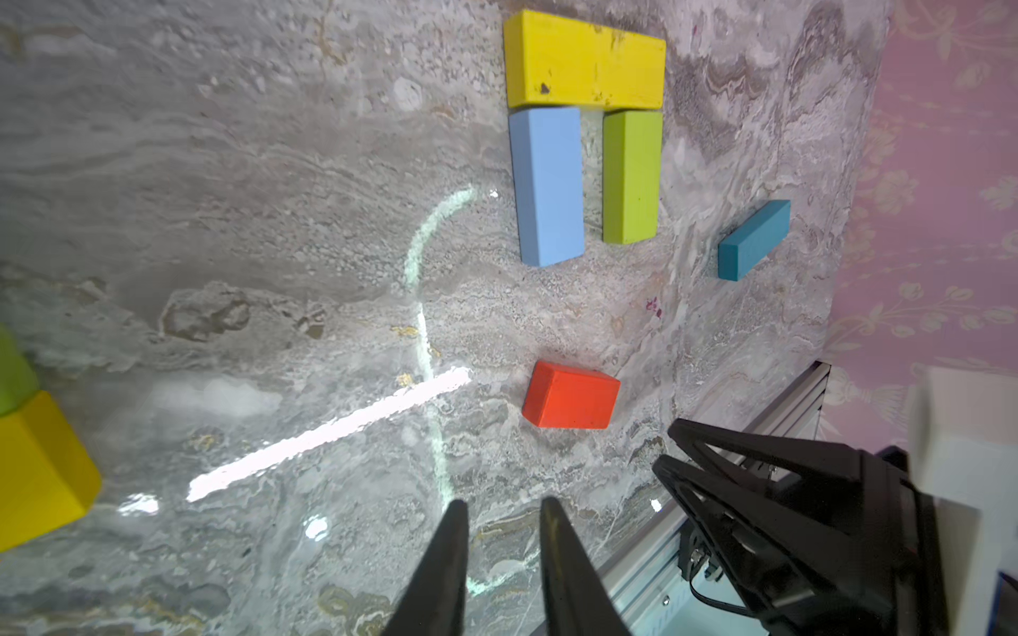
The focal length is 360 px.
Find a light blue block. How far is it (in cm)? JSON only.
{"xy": [542, 129], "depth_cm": 14.5}
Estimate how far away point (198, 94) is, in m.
0.097
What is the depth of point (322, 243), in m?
0.122
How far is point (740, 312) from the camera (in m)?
0.329
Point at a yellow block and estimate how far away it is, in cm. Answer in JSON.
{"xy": [574, 62], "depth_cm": 14.8}
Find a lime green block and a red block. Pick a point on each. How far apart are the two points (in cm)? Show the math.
Lime green block: at (631, 126), depth: about 17.5 cm
Red block: at (570, 396), depth: about 19.2 cm
Gap in the image plane: about 13.0 cm
Depth gap = 19.2 - 17.5 = 1.7 cm
Straight-line distance = sqrt(gap in the image plane^2 + depth gap^2) = sqrt(13.0^2 + 1.7^2) = 13.1 cm
